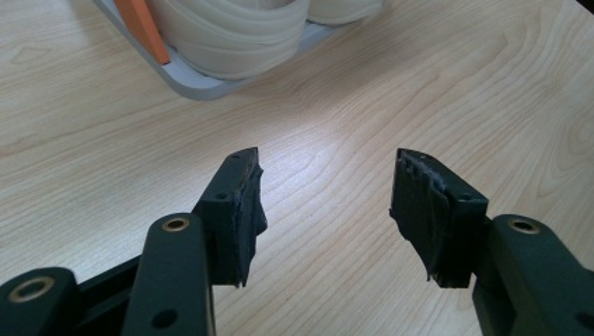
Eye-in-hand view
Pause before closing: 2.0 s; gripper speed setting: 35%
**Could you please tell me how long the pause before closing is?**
The pause before closing is 2.0 s.

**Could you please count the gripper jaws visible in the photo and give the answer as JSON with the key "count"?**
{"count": 2}

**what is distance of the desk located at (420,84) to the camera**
26.4 centimetres.

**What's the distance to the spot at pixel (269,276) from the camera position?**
16.5 centimetres.

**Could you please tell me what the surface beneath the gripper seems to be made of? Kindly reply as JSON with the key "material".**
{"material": "wood or wood-effect laminate"}

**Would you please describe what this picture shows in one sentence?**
A black gripper is held open above a pale, wood-grained surface, with a grey tray holding cream-coloured, ridged round items and an orange piece near the top.

